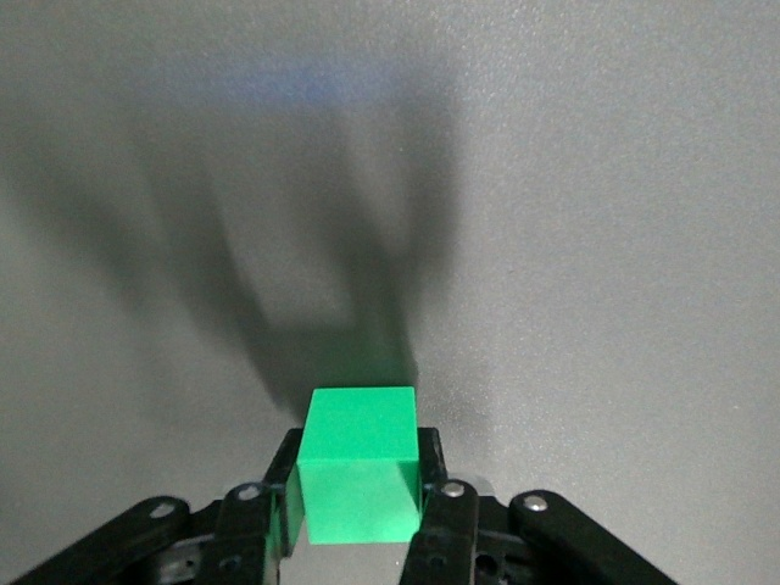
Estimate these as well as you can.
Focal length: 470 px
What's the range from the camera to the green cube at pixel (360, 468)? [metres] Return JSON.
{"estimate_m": 0.132}
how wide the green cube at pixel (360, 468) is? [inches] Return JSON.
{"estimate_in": 1.4}
